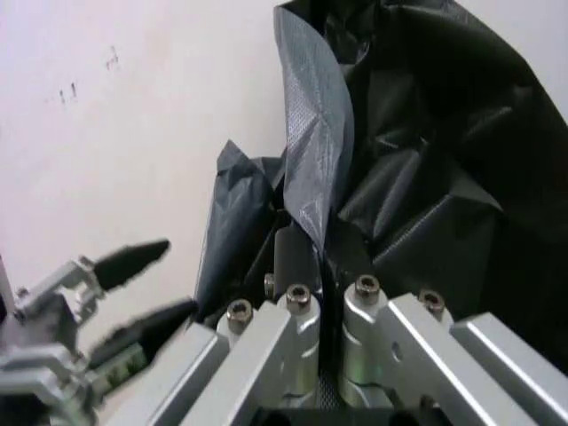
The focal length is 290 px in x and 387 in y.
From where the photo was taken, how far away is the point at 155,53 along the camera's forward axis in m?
0.407

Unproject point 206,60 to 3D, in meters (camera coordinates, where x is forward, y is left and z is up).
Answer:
(0.382, 0.098, 0.154)

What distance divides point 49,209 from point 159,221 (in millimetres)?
259

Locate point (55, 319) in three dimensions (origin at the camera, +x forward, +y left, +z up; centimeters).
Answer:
(19.4, 15.2, -5.3)

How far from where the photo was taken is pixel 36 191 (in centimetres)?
54.1

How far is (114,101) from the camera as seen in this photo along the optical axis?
0.446m

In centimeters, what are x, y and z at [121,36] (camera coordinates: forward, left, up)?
(42.3, 23.5, 19.8)

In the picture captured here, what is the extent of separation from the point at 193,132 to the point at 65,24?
0.877 feet

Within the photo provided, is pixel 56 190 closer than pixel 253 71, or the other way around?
pixel 253 71

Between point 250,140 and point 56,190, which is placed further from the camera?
point 56,190

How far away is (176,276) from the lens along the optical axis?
1.493ft

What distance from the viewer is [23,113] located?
20.50 inches

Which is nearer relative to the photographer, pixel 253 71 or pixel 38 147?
pixel 253 71

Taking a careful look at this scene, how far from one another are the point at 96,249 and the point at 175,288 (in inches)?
6.75

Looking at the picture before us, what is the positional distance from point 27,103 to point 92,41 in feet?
0.603

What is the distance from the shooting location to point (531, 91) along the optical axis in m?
0.162

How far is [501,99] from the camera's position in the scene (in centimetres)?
17.0

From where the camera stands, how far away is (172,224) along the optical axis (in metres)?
0.442

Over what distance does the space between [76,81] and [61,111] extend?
0.055m

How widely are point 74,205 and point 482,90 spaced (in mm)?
598

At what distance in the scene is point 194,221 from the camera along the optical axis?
16.81 inches
